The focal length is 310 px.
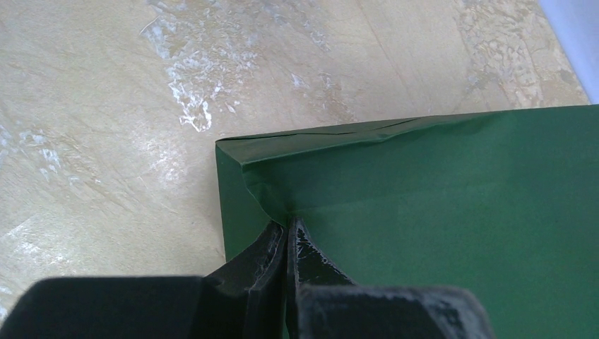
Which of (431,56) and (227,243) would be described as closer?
(227,243)

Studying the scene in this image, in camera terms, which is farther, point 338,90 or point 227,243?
point 338,90

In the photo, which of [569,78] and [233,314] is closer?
[233,314]

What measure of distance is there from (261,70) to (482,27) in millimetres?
210

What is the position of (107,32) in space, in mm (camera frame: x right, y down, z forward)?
(-120, -86, 183)

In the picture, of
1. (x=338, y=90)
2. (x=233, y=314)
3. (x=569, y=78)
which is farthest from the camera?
(x=569, y=78)

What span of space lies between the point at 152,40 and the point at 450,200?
0.732ft

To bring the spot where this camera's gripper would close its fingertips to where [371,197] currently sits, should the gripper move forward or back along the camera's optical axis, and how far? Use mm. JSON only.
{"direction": "forward", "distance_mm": 51}

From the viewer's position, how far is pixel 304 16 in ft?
0.727

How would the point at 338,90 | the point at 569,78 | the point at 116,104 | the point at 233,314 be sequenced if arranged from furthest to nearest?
1. the point at 569,78
2. the point at 338,90
3. the point at 116,104
4. the point at 233,314

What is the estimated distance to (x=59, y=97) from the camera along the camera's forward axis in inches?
6.88

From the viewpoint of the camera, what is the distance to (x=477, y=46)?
0.271 m

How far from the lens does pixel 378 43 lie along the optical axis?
240mm

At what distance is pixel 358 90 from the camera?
233 millimetres

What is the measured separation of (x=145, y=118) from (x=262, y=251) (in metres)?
0.139

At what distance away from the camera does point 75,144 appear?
0.176m

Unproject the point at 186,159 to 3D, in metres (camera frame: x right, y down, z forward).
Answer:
(-0.075, -0.008, 0.195)

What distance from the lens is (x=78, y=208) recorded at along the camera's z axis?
176 millimetres

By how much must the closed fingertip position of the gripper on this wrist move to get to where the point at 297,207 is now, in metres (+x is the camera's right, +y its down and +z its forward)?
(0.003, -0.002, 0.037)

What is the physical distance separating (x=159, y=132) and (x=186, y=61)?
5.0cm

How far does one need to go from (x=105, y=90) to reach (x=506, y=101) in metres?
0.324

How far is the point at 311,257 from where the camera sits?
93mm

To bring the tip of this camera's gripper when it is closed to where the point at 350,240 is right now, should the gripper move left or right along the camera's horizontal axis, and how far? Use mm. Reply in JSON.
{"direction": "right", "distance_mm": 37}

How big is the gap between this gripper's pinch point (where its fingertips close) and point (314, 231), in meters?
0.043

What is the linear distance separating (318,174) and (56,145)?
153 mm

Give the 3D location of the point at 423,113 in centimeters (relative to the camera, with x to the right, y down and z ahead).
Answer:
(9.9, -4.9, 25.1)

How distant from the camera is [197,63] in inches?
7.81
